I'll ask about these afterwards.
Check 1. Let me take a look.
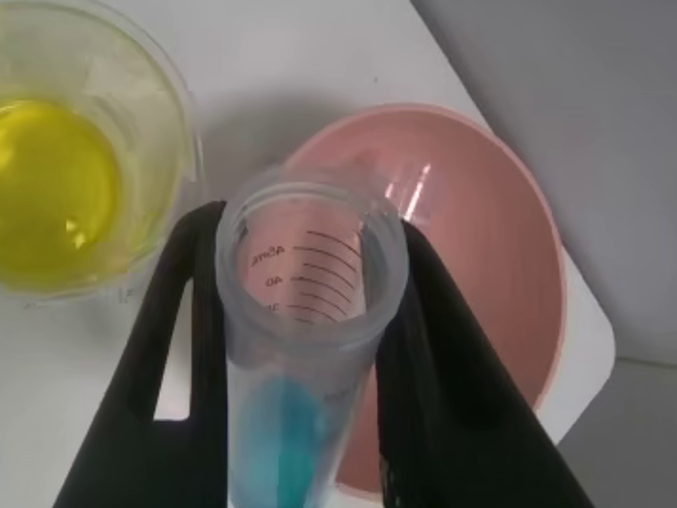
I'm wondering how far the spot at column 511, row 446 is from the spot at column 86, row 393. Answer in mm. approx. 210mm
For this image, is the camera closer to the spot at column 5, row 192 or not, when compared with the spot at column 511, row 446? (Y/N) N
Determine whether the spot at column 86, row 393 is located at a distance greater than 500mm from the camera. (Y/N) N
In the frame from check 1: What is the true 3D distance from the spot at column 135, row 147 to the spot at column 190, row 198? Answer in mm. approx. 32mm
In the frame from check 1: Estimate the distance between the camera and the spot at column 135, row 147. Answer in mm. approx. 254mm
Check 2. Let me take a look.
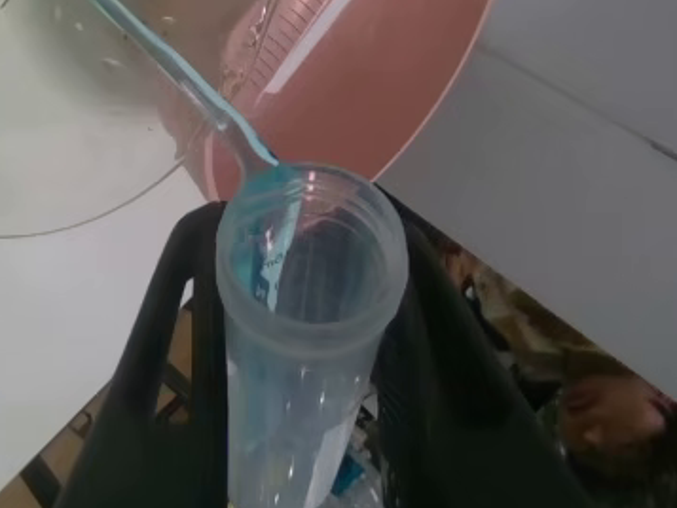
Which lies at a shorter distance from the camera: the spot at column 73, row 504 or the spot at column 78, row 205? the spot at column 73, row 504
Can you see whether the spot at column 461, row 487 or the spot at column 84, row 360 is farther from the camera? the spot at column 84, row 360
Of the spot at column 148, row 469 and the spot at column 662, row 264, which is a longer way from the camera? the spot at column 662, row 264
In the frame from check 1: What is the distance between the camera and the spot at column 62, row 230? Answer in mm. approx. 238mm
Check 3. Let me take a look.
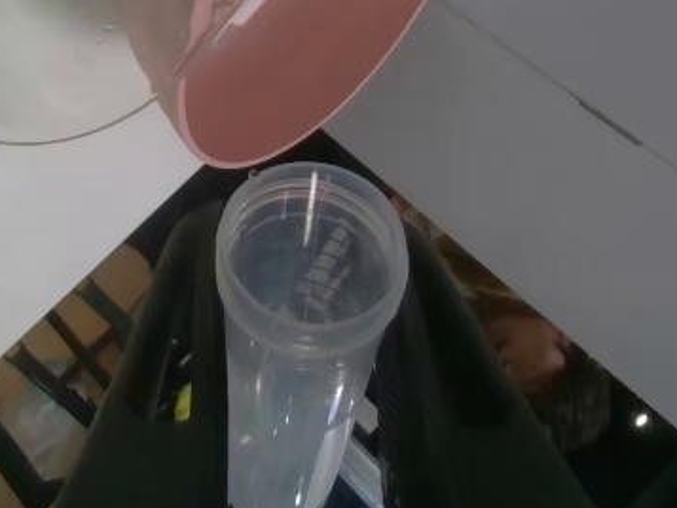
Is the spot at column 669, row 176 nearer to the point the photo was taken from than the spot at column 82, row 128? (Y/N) N
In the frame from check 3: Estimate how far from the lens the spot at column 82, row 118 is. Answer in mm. approx. 268mm
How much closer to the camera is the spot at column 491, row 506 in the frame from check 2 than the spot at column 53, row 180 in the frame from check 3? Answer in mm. 210mm
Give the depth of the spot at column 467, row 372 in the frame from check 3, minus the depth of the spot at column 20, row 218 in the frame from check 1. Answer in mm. -140mm
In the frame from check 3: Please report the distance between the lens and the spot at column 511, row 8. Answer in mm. approx. 390mm
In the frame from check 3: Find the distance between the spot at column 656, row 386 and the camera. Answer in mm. approx. 645mm
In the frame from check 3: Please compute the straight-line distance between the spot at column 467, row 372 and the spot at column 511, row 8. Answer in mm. approx. 353mm
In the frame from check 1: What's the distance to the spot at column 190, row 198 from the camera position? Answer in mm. approx. 263mm
